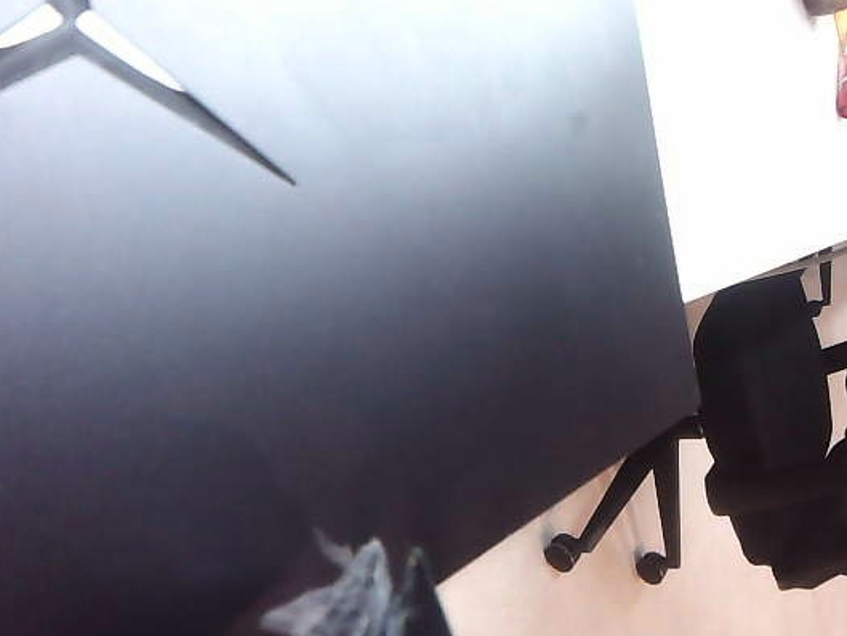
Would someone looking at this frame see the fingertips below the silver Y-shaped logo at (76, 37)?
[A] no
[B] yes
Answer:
[B]
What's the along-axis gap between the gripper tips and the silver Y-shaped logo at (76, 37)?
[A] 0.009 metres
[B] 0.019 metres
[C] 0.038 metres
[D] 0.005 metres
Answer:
[C]
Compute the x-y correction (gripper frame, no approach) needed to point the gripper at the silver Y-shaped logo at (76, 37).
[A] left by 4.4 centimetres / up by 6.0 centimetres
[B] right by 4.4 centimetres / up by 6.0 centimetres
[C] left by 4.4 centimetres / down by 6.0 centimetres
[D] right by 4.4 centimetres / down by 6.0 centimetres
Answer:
[A]
